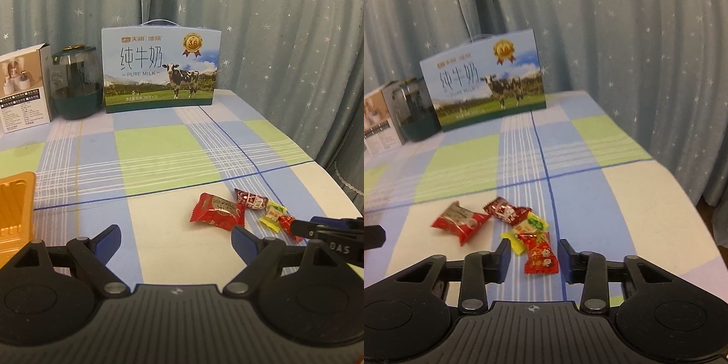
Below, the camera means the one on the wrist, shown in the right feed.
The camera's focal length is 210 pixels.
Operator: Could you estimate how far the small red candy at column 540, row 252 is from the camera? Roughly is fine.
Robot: About 186 millimeters.
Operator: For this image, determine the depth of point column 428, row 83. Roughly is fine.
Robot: About 410 millimeters.
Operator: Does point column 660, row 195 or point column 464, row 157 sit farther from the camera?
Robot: Point column 464, row 157.
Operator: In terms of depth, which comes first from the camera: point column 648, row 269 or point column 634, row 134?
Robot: Point column 648, row 269.
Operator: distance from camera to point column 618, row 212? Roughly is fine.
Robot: About 230 millimeters.
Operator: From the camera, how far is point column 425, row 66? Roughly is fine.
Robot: About 383 millimeters.
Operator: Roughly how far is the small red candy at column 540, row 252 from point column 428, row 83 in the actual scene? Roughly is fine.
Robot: About 470 millimeters.
